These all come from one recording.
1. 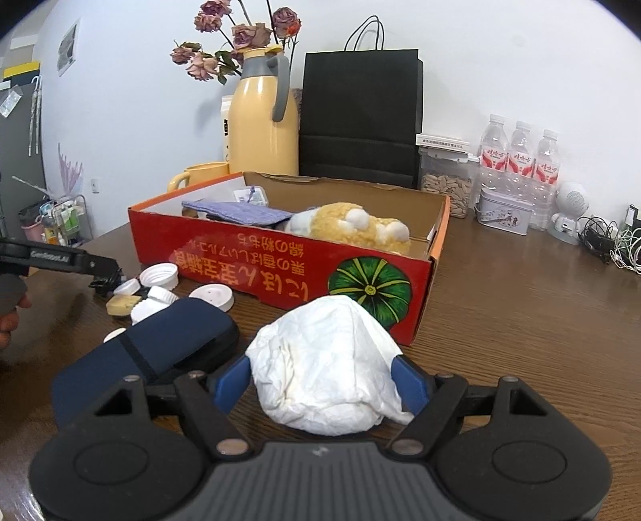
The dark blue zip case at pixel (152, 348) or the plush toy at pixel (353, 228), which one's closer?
the dark blue zip case
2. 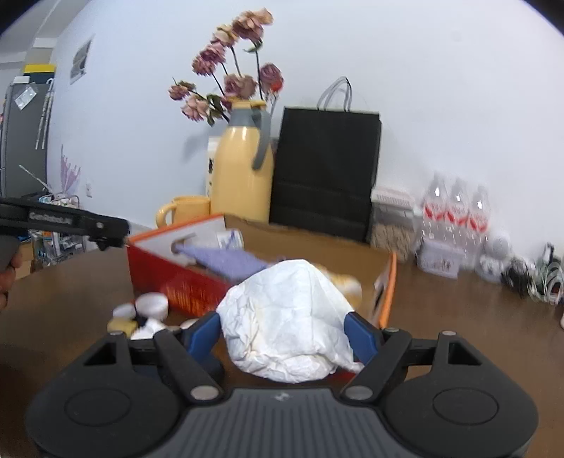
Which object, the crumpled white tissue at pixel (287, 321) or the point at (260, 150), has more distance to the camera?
the point at (260, 150)
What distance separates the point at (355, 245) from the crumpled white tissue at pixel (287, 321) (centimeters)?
roughly 30.8 cm
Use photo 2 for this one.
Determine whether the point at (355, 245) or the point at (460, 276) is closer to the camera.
the point at (355, 245)
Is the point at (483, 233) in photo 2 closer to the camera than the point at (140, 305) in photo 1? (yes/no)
no
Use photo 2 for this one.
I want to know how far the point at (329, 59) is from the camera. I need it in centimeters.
roughly 59.0 cm
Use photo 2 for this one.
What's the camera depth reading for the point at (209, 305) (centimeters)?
roughly 26.4 cm
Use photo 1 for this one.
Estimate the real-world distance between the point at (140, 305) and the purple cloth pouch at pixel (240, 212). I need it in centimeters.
roughly 12.8 cm
